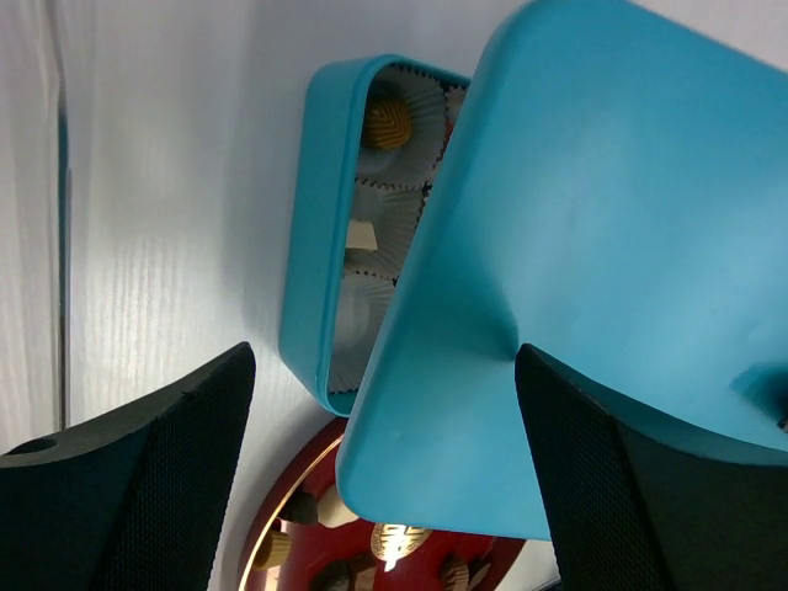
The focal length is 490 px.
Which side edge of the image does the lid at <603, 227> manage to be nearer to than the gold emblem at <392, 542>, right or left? right
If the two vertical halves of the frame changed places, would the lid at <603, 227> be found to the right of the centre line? no
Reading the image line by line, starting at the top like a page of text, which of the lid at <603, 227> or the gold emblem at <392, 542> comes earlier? the lid
